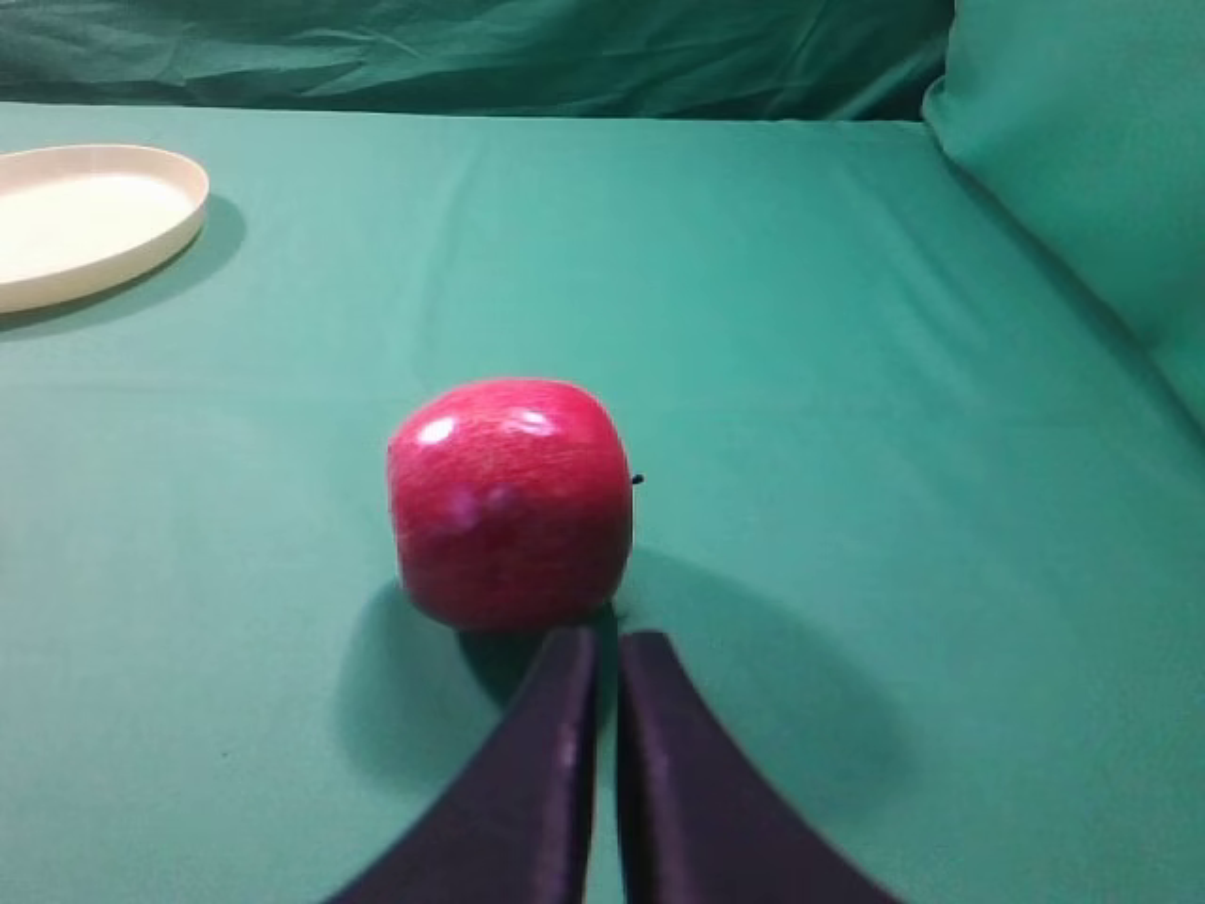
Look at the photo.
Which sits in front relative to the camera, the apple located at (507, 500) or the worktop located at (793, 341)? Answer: apple
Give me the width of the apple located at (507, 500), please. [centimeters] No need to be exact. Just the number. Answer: 7
